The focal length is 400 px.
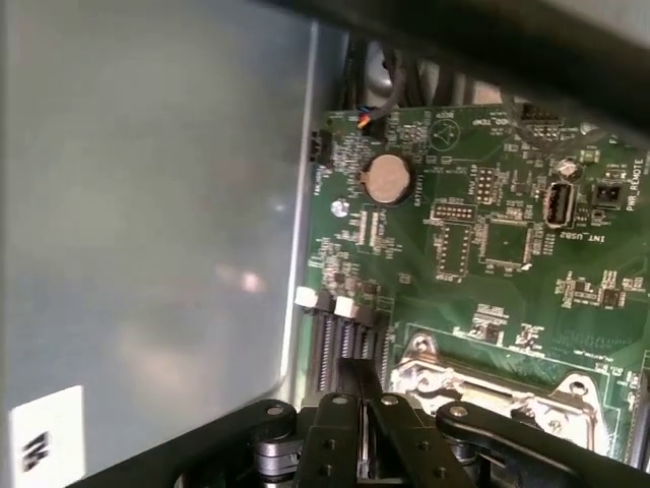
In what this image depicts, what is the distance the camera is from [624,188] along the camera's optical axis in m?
0.126

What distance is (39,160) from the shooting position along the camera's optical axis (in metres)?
0.098

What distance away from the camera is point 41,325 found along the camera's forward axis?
0.342 ft

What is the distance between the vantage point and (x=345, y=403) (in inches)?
4.43

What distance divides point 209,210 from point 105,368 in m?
0.061

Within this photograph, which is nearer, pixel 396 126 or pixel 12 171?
pixel 12 171

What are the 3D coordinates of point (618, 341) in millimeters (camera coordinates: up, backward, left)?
(-30, -129, -95)

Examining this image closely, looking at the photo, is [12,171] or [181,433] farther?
[181,433]

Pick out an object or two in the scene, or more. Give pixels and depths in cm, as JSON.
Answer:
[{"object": "motherboard", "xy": [488, 243], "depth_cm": 15.0}]

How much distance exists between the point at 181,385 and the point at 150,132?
8.9 cm

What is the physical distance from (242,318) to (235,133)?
0.246 feet

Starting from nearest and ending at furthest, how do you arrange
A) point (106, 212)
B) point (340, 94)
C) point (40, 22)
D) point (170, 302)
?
point (40, 22)
point (106, 212)
point (170, 302)
point (340, 94)

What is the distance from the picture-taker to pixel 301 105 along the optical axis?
180mm

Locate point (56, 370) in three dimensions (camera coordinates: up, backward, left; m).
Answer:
(-0.034, -0.109, 0.074)

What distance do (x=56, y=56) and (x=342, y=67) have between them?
12.9 centimetres

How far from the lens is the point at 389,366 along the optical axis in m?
0.173

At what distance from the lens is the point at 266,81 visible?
6.29 inches

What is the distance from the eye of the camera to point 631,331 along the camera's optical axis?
12.7 centimetres
